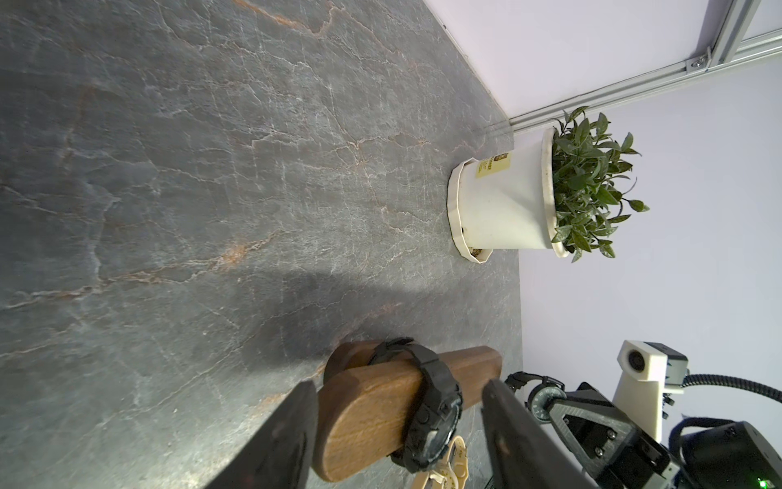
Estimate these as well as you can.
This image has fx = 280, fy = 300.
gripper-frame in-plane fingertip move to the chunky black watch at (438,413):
right by 28mm, down by 81mm
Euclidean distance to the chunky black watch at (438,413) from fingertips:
97mm
